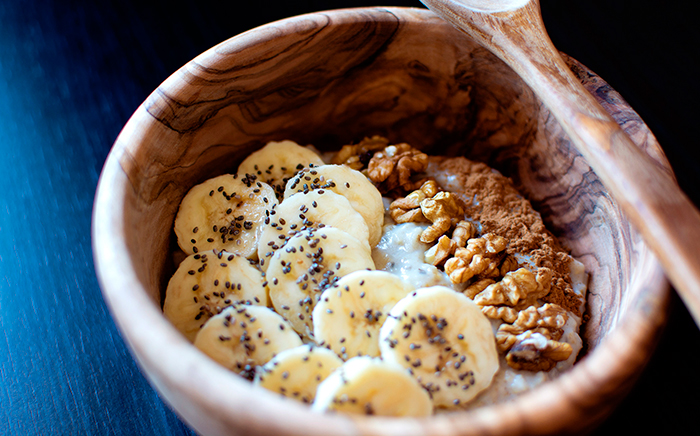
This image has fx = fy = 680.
I'm curious how wide the banana slice at <441, 344> is.
about 31 millimetres

Tell me how wide the walnut piece at <535, 338> is.
about 17 millimetres

